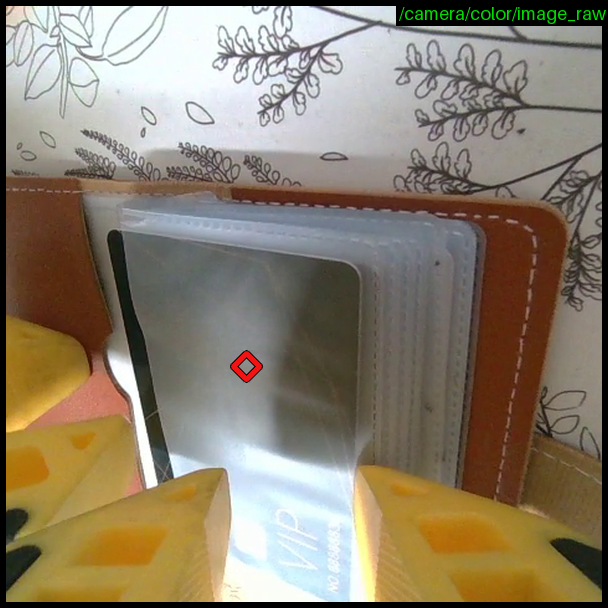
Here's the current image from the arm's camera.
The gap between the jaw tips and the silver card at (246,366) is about 2.5 cm.
